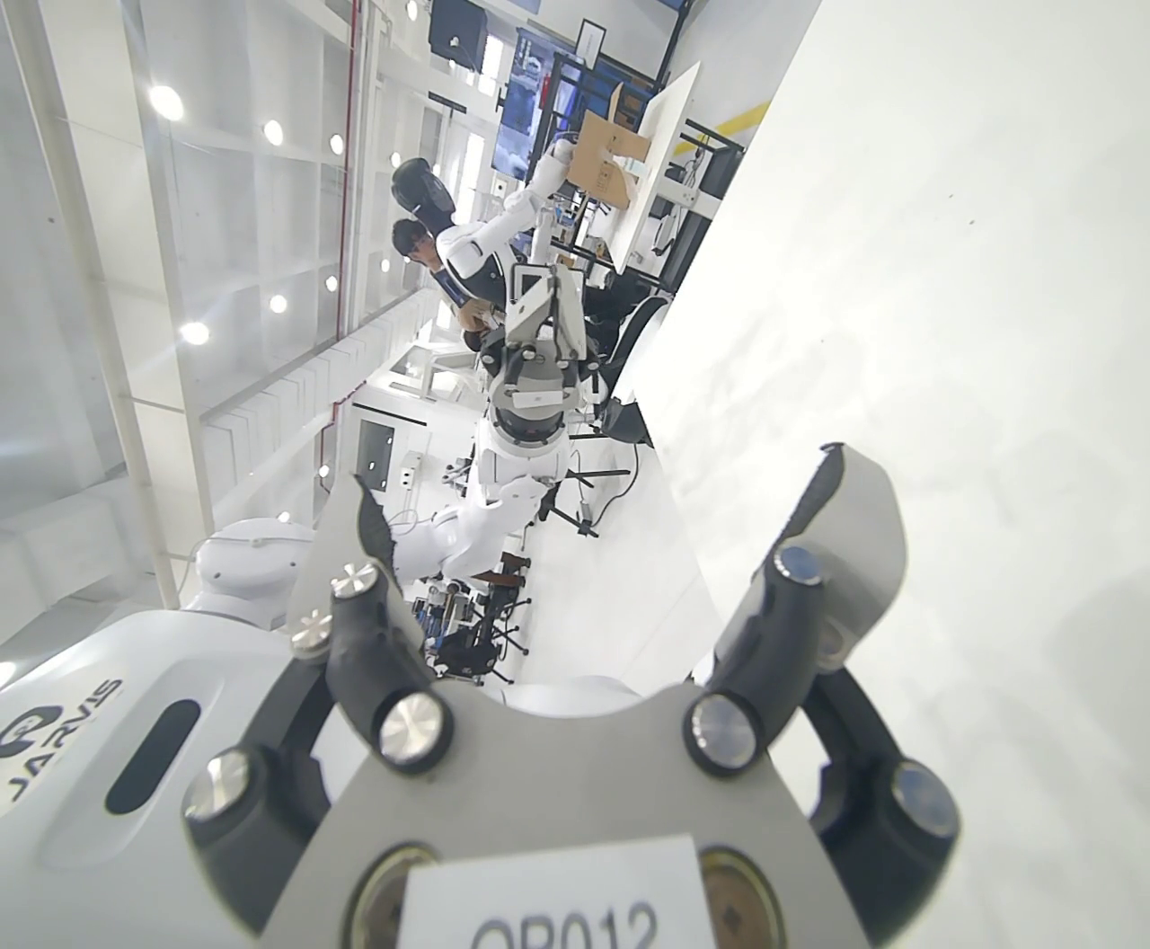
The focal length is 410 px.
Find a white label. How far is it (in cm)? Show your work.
Position in the image: (636, 894)
Opposite edges: (406, 892), (703, 892)
Size in pixels = 703 - 406 = 297 px
Physical size ≈ 3.1 cm
Depth = focal length × physical size / size in pixels = 410 × 3.1 / 297 = 4.3 cm
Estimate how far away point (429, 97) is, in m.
4.66
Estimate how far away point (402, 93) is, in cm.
459.1
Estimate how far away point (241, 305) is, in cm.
382.5
